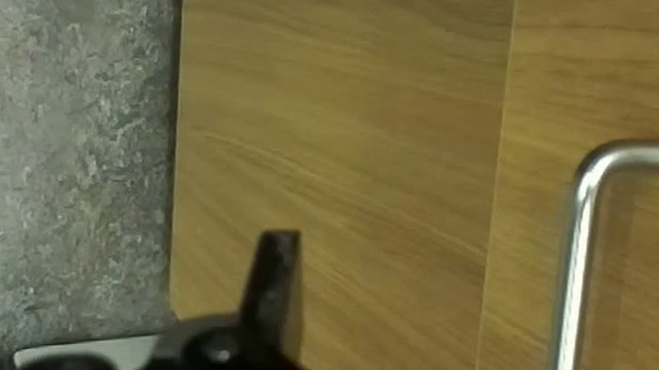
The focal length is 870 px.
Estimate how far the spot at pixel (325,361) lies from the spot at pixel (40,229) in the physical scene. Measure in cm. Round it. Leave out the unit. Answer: 52
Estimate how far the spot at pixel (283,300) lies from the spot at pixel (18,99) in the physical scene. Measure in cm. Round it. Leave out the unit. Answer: 82
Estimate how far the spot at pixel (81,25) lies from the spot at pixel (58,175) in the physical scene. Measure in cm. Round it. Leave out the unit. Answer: 16
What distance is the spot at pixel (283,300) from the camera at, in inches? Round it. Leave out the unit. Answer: 5
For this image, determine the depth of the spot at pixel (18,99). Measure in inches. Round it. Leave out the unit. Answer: 35
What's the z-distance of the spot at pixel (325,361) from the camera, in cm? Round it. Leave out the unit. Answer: 49
